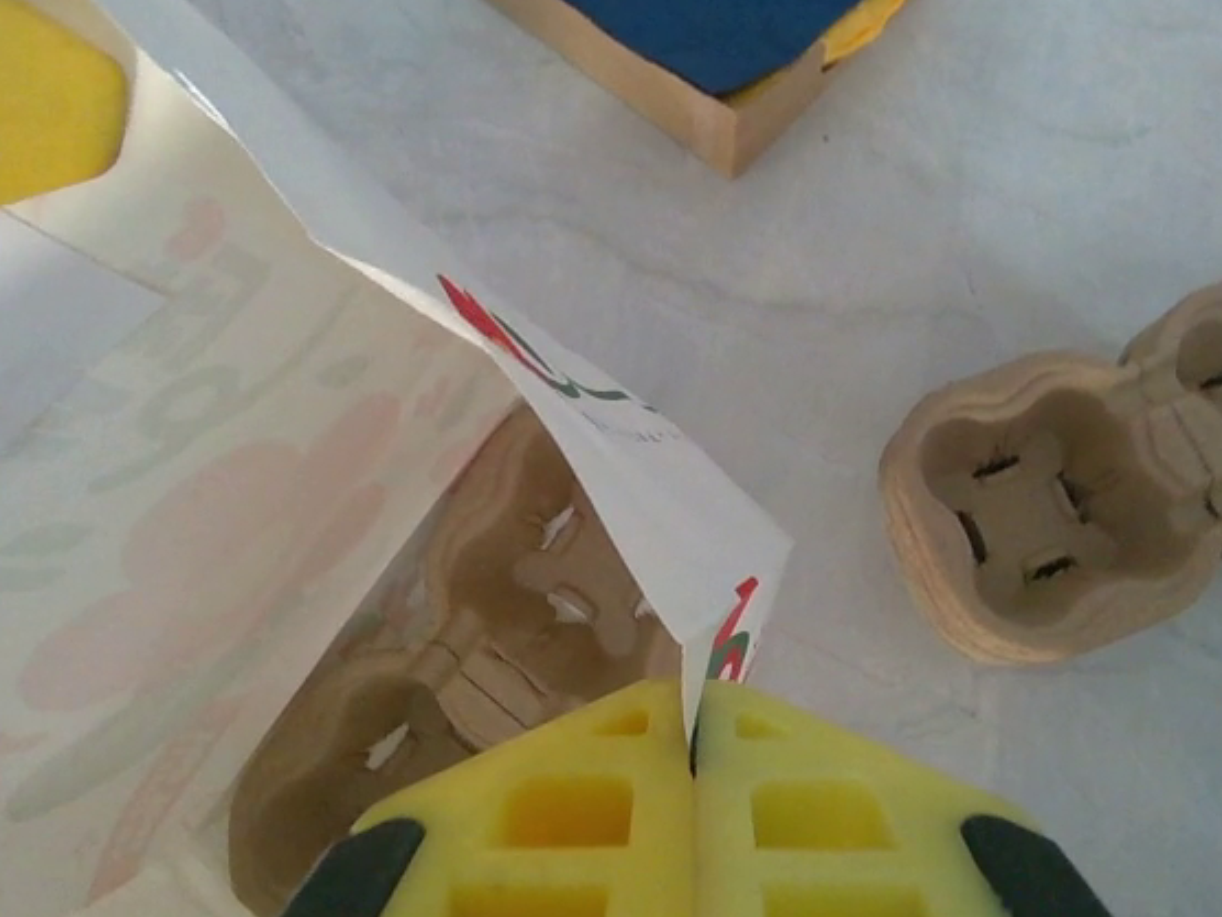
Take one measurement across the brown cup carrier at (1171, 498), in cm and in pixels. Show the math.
True size: about 8.6 cm
Endpoints: (1119, 363), (1206, 587)
Apparent size = sqrt((1206 - 1119)^2 + (587 - 363)^2) = 240 px
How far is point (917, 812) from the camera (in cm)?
6.4
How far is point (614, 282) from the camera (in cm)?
43.6
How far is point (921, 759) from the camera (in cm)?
36.4
